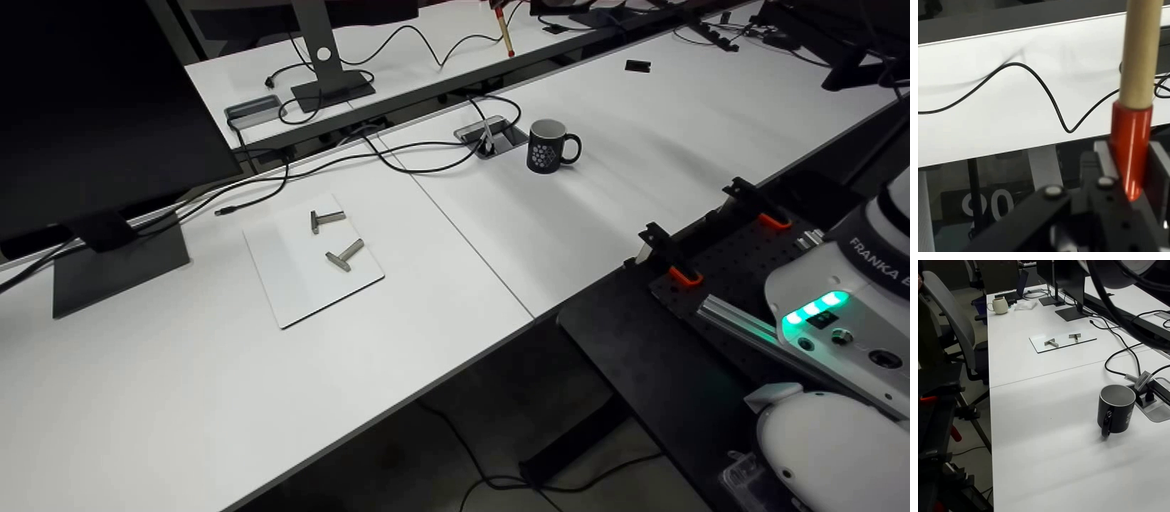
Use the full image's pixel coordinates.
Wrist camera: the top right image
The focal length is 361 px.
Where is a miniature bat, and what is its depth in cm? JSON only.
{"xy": [1139, 75], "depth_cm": 15.0}
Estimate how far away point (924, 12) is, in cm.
155.9
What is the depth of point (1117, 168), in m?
0.15
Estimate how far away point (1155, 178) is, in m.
0.15
